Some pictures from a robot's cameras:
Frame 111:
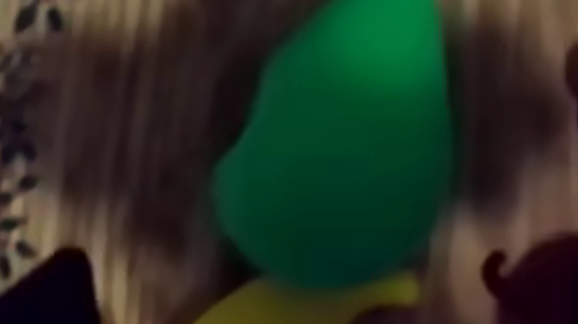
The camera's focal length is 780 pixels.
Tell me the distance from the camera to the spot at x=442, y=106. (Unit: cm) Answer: ~19 centimeters
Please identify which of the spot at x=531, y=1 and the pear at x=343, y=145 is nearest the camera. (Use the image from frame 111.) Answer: The pear at x=343, y=145
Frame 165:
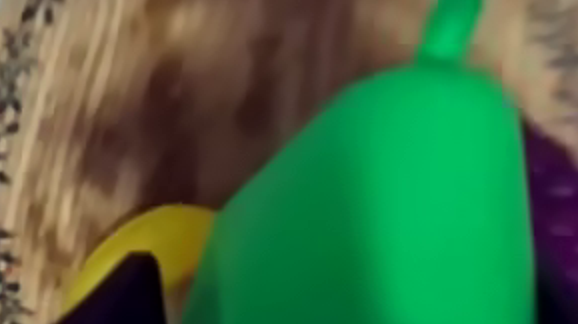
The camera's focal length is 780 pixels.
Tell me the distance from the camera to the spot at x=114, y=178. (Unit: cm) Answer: ~33 centimeters
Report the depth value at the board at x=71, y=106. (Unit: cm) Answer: ~33 centimeters
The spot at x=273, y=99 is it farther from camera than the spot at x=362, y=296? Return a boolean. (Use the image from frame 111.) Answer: False
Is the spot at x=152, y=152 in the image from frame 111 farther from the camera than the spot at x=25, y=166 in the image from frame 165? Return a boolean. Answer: False
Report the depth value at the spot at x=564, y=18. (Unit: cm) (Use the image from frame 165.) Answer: ~30 centimeters
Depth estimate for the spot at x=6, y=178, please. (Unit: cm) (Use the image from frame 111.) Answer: ~23 centimeters
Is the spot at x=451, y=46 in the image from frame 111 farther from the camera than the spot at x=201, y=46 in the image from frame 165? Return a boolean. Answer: False
